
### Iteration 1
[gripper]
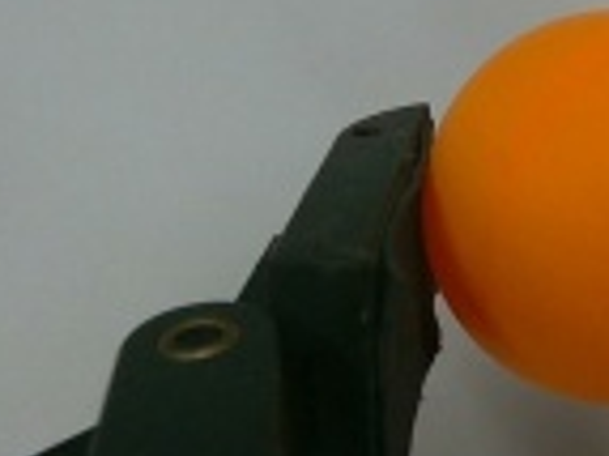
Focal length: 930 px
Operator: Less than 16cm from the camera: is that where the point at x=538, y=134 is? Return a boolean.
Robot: true

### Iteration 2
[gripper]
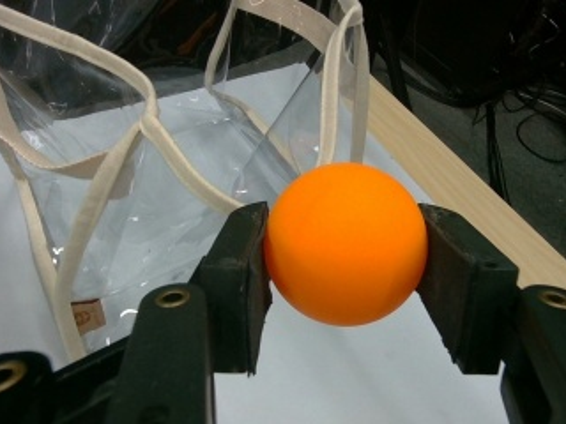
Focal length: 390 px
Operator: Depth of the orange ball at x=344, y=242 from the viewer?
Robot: 7.9cm
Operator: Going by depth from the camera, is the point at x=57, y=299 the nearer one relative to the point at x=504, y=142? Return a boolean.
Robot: true
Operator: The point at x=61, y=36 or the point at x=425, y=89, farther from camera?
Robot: the point at x=425, y=89
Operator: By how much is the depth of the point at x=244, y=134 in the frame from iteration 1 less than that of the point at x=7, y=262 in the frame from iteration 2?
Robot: 17.8cm
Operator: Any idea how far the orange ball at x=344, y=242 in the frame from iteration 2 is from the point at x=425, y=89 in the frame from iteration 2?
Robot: 168.2cm
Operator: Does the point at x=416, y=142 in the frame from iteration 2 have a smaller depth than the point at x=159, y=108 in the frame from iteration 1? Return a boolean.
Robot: false
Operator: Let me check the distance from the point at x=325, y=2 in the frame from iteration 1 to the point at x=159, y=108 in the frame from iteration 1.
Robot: 3.4cm
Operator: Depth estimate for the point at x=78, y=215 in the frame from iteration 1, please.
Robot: 15.8cm
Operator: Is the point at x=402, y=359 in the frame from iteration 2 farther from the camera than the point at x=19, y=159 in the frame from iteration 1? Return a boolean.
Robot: true
